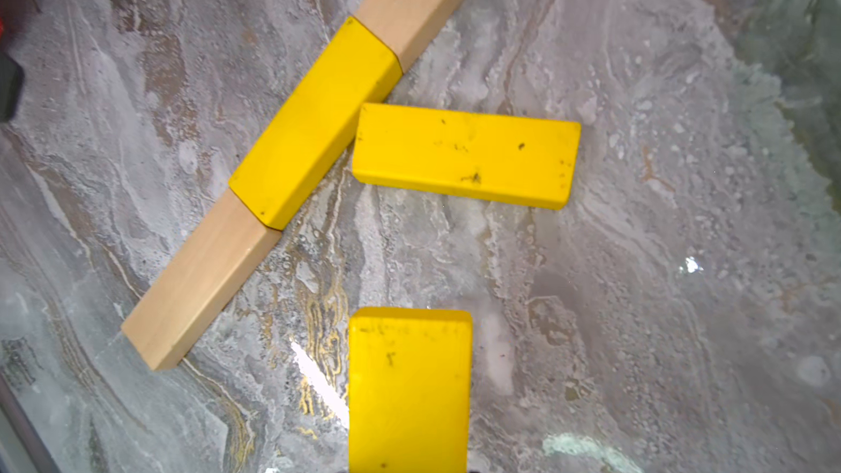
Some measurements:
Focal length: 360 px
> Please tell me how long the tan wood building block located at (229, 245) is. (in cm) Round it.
9 cm.
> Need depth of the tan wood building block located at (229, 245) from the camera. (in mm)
170 mm.
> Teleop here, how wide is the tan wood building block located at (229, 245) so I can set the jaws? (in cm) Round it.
3 cm.
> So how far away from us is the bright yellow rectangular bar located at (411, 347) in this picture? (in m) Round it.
0.09 m.
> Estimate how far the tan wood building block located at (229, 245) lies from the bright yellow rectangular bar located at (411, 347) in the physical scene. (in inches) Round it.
5 in.
